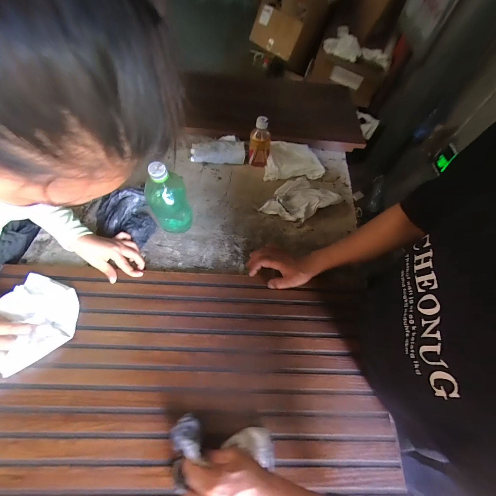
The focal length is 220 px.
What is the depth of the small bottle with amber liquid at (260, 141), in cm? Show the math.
Edge pixels: (262, 115), (257, 167)
Actual size ≈ 14.7 cm
Size in the image = √((262 - 257)² + (167 - 115)²) = 52 px
Distance from the camera = focal length · actual size / size in the image = 220 · 14.7 / 52 = 62.2 cm
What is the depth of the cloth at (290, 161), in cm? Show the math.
Edge pixels: (264, 171), (325, 169)
Actual size ≈ 18.6 cm
Size in the image = √((325 - 264)² + (171 - 169)²) = 61 px
Distance from the camera = focal length · actual size / size in the image = 220 · 18.6 / 61 = 67.1 cm
